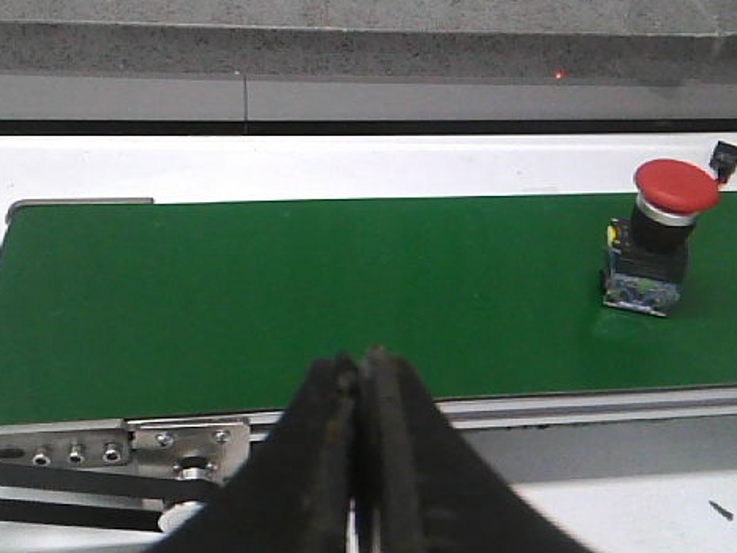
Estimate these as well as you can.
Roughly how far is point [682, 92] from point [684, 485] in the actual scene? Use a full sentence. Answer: The vector from point [682, 92] to point [684, 485] has a length of 0.367m.
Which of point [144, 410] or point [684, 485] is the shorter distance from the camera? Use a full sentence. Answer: Of the two, point [144, 410] and point [684, 485], the one nearest the camera is point [144, 410].
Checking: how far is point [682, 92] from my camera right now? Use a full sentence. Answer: Looking through the camera, point [682, 92] is about 0.651m away.
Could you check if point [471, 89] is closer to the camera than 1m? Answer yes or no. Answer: Yes
